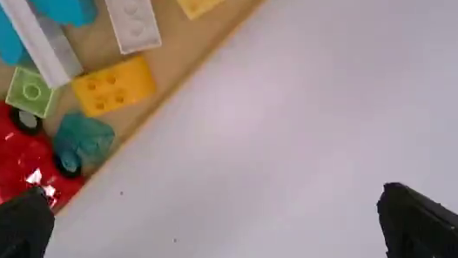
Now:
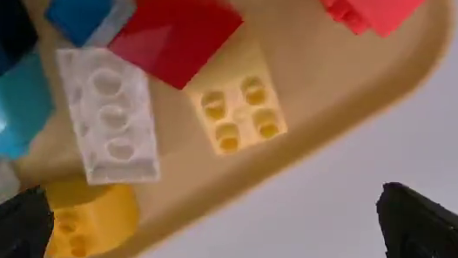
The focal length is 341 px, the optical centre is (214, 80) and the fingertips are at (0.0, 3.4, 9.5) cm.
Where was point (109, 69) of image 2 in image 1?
out of view
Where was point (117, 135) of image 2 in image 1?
[133, 20]
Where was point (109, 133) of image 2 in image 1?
[129, 20]
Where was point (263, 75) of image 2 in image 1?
out of view
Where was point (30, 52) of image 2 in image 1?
out of view
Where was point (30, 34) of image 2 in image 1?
out of view
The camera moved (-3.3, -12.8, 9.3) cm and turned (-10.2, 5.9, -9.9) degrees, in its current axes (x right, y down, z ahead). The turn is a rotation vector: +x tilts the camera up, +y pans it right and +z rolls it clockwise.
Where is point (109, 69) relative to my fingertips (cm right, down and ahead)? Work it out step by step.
Match in image 1: out of view, so can't triangulate
Depth by eye ≈ 13.4 cm
Right of the camera = (x − centre x) × depth / focal length = (109 − 214) × 13.4 / 341 = -4.1 cm
Down from the camera = (y − centre y) × depth / focal length = (69 − 80) × 13.4 / 341 = -0.4 cm
Offset = (right, down, depth) − fingertips = (-4.1, -0.4, 13.4) − (0.0, 3.4, 9.5) = (-4.1, -3.8, 3.9) cm
Between the fingers? no
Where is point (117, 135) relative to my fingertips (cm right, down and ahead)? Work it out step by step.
Match in image 1: (133, 20)
Lens distortion: small
With the camera's turn undone = (133, 20) rotated by (10.2, -5.9, 9.9) degrees = (108, -66)
Disparity in y = -66 − 135 = -201 px
Pixels from centre = -66 − 80 = -146 px
Depth = (focal length × move down − pixels from centre × move ahead) / disparity = (341 × (-12.8) − (-146) × 9.3) / (-201) = (-4364.8 − (-1357.8)) / (-201) = -3007 / (-201) = 15.0 cm
Right of the camera = (x − centre x) × depth / focal length = (117 − 214) × 15.0 / 341 = -4.3 cm
Down from the camera = (y − centre y) × depth / focal length = (135 − 80) × 15.0 / 341 = 2.4 cm
Offset = (right, down, depth) − fingertips = (-4.3, 2.4, 15.0) − (0.0, 3.4, 9.5) = (-4.3, -1.0, 5.5) cm
Between the fingers? no
